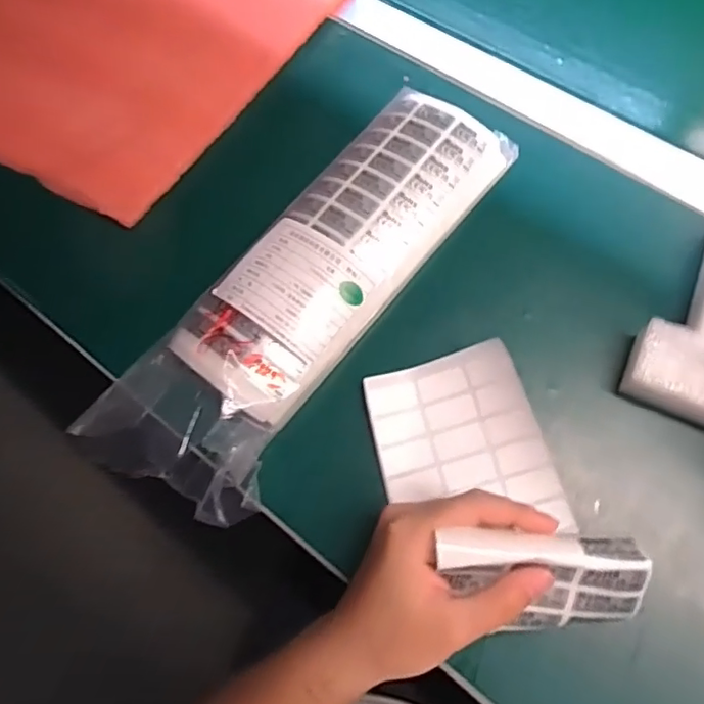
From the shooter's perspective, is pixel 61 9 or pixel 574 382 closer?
pixel 574 382

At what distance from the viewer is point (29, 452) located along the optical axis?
1618 mm

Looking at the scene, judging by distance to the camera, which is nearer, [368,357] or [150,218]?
[368,357]

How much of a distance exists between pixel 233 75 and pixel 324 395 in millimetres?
289

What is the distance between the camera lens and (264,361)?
382 millimetres

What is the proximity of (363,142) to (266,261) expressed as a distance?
0.412 feet

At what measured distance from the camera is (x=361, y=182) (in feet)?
1.35

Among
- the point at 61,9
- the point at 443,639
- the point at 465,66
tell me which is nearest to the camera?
the point at 443,639

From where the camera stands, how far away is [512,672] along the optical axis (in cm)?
34.5

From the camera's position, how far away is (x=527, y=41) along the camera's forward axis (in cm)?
109.9

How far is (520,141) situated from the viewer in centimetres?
42.7

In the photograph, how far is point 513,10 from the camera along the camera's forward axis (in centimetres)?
106.5

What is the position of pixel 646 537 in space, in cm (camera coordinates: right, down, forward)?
(17.8, 11.1, 35.1)

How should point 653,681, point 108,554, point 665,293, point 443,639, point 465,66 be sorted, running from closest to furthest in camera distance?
point 443,639 < point 653,681 < point 665,293 < point 465,66 < point 108,554

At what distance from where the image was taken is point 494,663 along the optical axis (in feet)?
1.14

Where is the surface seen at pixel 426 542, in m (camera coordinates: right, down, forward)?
(0.037, 0.091, 0.296)

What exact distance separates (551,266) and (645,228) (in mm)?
76

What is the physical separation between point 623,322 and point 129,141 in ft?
1.27

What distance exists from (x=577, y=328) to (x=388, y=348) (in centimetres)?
13.3

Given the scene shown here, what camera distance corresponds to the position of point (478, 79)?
0.50 metres

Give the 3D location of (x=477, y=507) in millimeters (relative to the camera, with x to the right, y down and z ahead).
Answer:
(65, 78, 304)

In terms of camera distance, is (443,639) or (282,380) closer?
(443,639)
